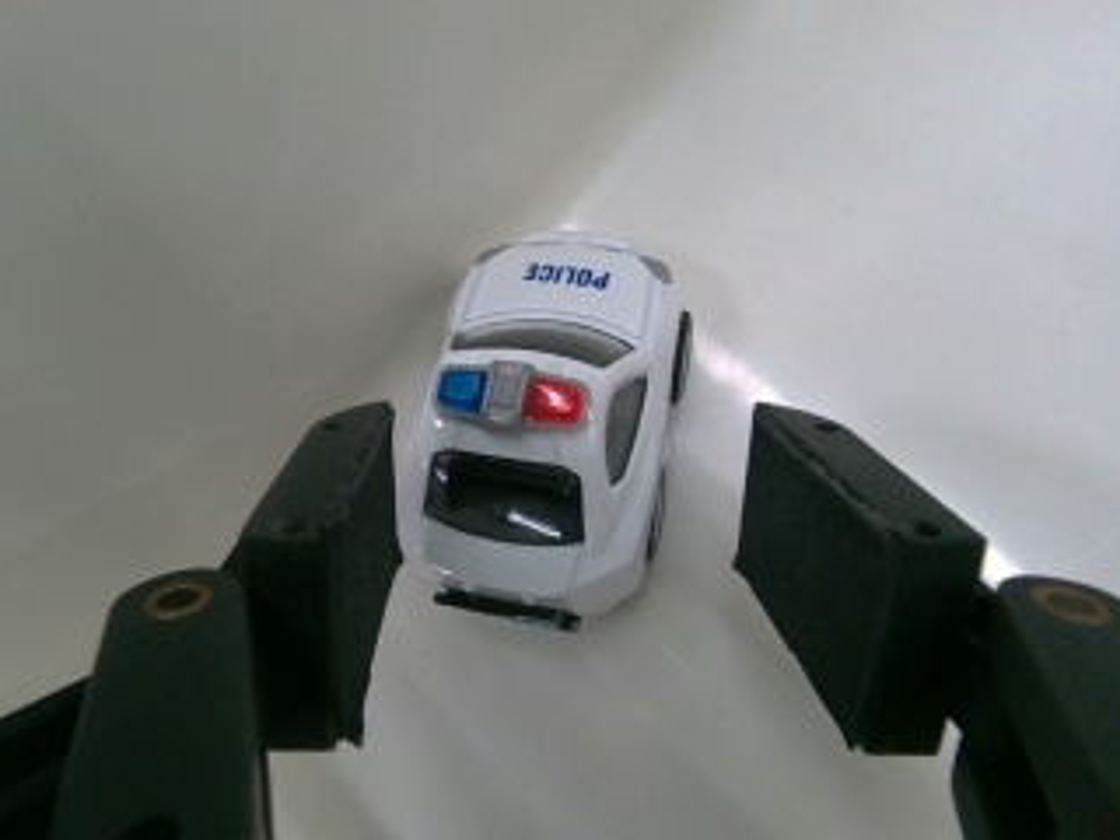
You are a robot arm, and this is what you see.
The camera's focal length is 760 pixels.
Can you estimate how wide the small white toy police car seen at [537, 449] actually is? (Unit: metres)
about 0.039m

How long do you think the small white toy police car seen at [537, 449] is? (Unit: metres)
about 0.066m

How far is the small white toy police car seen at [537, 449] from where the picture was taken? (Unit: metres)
about 0.116m

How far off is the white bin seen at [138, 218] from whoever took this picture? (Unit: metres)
about 0.092m

